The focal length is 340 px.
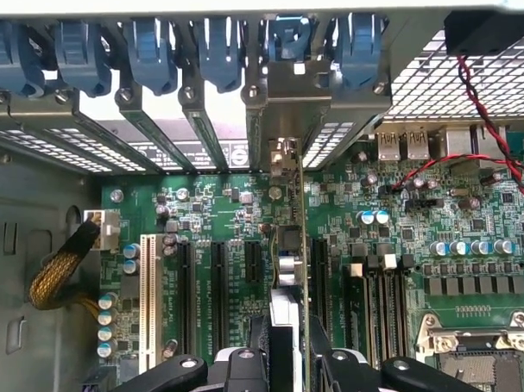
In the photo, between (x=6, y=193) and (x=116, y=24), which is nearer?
(x=116, y=24)

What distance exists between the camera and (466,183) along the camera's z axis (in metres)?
0.220

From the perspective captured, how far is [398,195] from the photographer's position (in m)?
0.218

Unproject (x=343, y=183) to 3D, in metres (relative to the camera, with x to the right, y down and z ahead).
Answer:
(0.052, -0.008, 0.219)

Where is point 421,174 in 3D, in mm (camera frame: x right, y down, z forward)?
(101, -14, 214)

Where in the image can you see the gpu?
[291,248]

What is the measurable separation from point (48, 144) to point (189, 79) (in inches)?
3.04

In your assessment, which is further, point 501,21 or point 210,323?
point 210,323

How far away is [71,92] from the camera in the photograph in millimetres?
108

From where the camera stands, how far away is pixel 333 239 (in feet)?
0.702

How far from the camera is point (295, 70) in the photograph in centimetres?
10.8

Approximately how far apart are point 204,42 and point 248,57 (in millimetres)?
16

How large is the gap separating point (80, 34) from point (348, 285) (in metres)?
0.184

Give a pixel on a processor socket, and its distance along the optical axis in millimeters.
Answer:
(474, 355), 205 millimeters

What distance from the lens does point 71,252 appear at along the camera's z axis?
14.8 cm

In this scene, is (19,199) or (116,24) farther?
(19,199)

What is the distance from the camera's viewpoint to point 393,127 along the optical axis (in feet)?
0.641

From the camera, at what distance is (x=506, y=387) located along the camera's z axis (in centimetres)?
20.4

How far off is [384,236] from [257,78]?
14.6 centimetres

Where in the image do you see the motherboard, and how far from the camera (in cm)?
[217, 205], 21.6 cm
